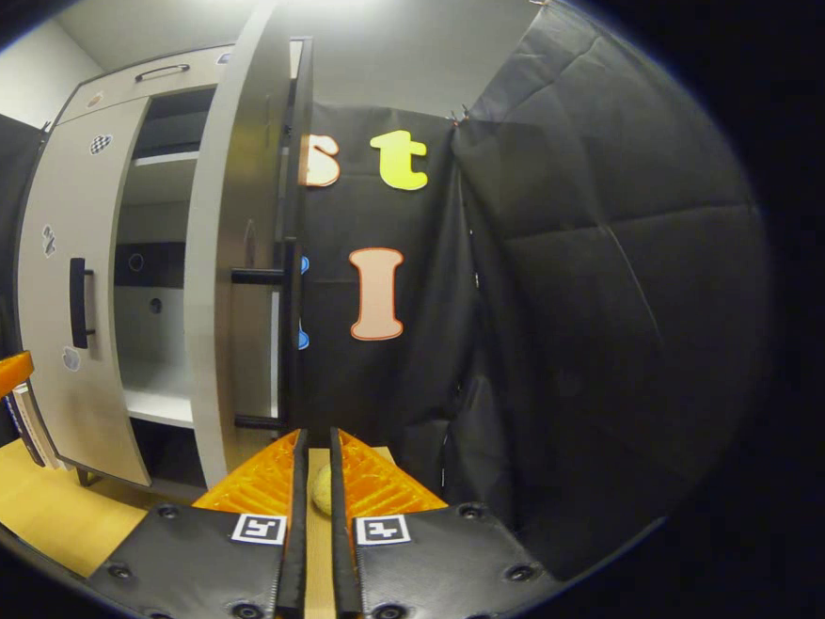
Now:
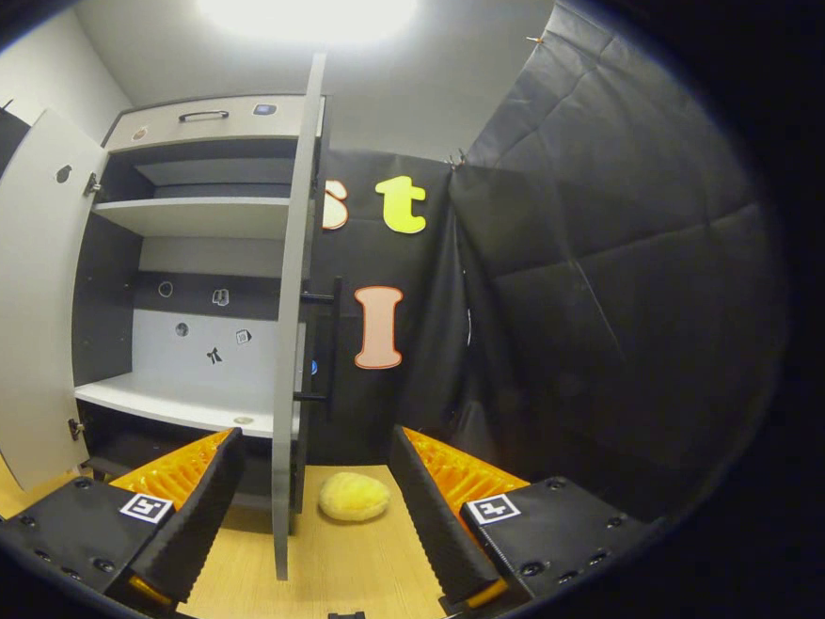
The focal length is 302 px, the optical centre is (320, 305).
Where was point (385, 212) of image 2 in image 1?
[381, 167]
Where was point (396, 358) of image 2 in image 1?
[396, 328]
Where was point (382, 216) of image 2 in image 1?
[378, 172]
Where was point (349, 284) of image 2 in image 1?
[341, 247]
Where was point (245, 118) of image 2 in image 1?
[207, 68]
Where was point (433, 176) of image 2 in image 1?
[434, 131]
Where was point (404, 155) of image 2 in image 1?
[401, 110]
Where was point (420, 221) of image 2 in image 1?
[422, 177]
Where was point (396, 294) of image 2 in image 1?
[396, 257]
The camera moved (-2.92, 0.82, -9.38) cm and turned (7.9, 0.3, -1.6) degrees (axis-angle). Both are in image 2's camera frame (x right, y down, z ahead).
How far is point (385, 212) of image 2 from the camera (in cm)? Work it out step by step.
In image 1: (381, 167)
Lens distortion: too large to triangulate
Estimated depth ≈ 99.5 cm
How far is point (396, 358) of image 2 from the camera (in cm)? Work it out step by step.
In image 1: (396, 328)
Lens distortion: too large to triangulate
Estimated depth ≈ 93.3 cm
